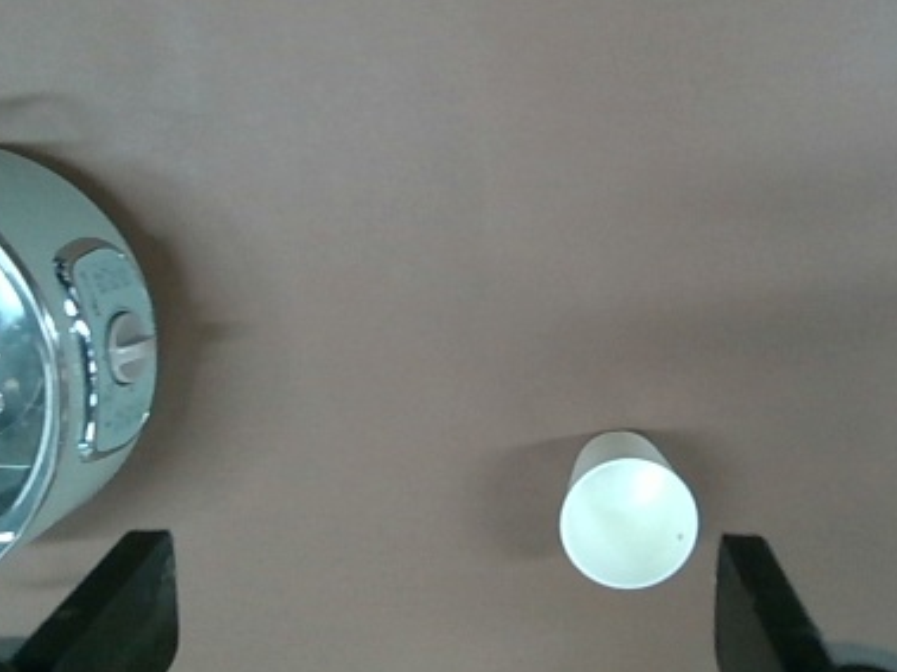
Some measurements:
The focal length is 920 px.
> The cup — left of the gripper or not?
Nope.
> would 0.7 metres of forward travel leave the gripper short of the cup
Nope.
